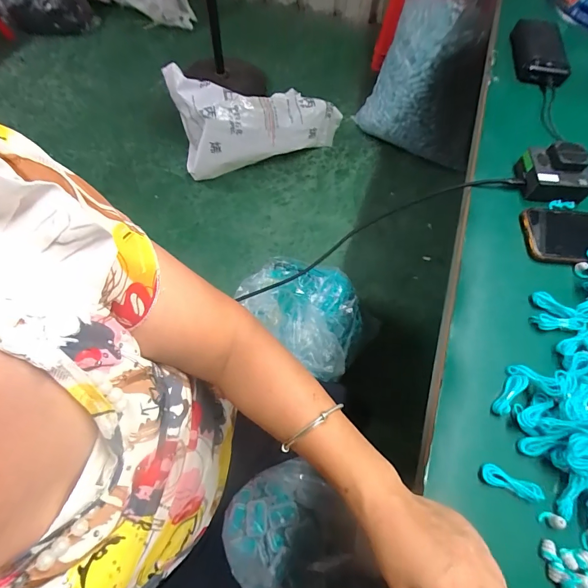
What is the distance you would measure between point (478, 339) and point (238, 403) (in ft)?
0.90

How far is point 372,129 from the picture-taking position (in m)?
1.73

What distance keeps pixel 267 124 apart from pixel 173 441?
1.42 meters

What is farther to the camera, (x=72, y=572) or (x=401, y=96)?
(x=401, y=96)

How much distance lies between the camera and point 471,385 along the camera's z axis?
372mm

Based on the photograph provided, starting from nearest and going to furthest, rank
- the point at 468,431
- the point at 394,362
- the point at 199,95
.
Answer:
the point at 468,431
the point at 394,362
the point at 199,95

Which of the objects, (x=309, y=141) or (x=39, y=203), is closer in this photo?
(x=39, y=203)

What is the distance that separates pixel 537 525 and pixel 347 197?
4.505ft

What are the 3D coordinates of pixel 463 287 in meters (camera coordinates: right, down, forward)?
(0.205, -0.008, 0.425)

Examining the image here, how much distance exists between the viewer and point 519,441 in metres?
0.34

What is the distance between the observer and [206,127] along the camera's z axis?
142.5cm

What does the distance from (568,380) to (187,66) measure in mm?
2558

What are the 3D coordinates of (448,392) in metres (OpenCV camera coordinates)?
(0.161, 0.102, 0.366)

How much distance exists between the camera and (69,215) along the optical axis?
184 mm

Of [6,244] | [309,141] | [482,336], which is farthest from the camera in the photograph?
[309,141]

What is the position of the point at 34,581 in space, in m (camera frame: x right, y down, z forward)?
(-0.143, 0.159, 0.194)

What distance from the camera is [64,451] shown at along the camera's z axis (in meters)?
0.21

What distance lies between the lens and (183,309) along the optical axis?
0.911ft

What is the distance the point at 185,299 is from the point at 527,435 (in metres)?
0.35

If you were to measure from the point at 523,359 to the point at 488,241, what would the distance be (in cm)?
16.0

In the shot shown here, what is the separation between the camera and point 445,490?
1.060 feet

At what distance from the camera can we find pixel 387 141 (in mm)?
1681

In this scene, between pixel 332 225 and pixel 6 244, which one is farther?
pixel 332 225
